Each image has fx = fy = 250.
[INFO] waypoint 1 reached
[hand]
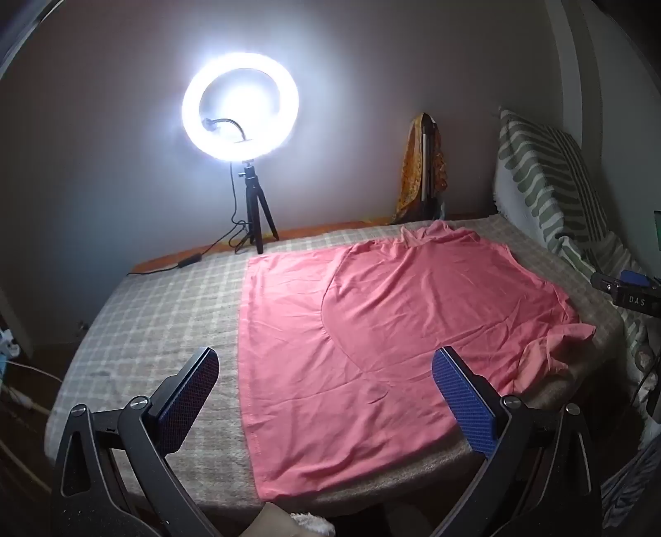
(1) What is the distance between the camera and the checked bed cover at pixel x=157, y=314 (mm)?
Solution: about 423 mm
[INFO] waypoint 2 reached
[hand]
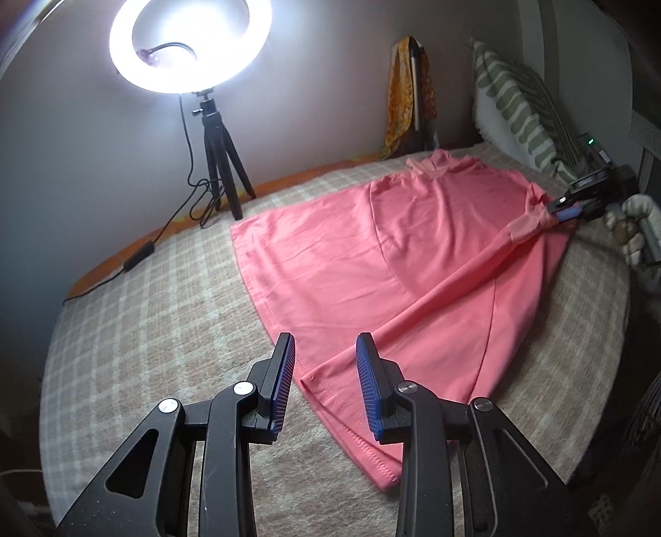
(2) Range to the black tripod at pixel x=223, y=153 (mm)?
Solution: about 338 mm
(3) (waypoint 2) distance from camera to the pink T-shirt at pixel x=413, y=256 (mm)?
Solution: about 274 mm
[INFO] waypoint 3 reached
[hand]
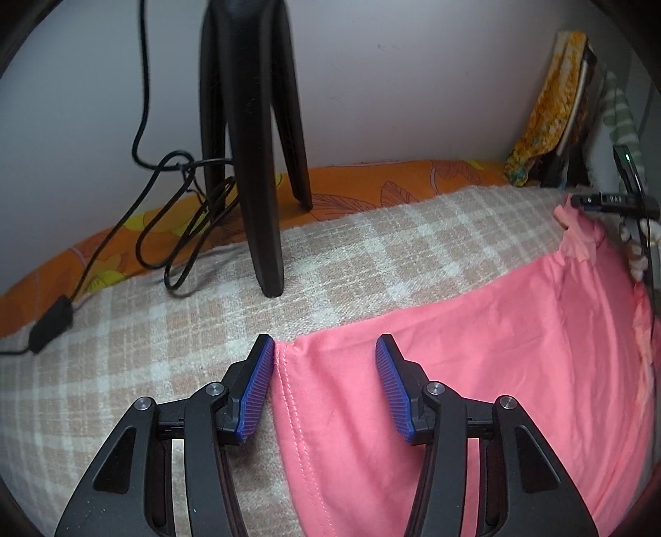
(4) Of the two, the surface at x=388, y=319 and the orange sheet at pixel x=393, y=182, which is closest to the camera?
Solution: the surface at x=388, y=319
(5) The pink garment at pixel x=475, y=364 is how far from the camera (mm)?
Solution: about 117 mm
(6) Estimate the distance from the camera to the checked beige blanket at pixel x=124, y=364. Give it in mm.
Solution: about 108 mm
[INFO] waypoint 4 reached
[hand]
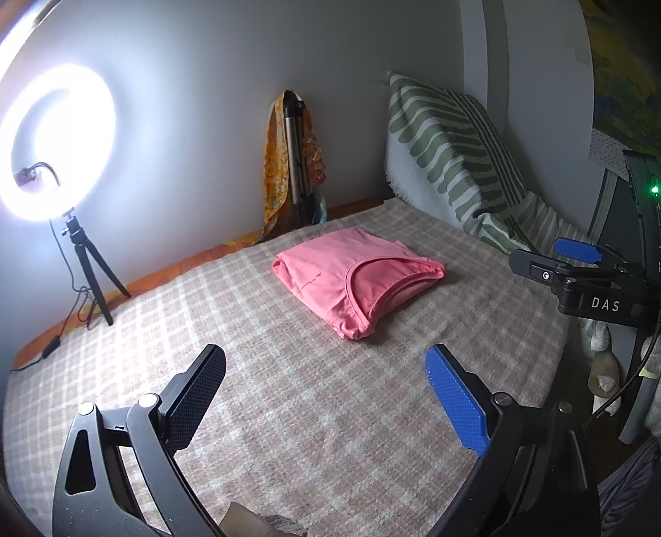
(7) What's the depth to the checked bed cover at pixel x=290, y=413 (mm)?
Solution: about 238 mm
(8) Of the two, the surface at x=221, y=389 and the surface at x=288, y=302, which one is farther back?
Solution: the surface at x=288, y=302
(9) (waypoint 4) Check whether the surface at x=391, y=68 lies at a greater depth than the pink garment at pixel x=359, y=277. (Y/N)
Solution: Y
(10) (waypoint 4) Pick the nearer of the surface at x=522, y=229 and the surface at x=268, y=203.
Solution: the surface at x=268, y=203
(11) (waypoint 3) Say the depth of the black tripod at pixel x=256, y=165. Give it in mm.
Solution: about 92 mm
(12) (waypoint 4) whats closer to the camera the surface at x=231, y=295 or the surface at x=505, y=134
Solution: the surface at x=231, y=295
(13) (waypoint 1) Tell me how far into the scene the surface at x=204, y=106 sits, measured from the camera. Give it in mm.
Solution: about 449 mm
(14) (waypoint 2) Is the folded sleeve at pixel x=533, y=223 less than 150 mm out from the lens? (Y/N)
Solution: N
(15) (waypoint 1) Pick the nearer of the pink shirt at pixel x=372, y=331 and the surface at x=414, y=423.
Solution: the surface at x=414, y=423
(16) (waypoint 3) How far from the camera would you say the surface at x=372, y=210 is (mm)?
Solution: about 190 mm
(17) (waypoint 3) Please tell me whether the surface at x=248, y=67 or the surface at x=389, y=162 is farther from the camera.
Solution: the surface at x=389, y=162
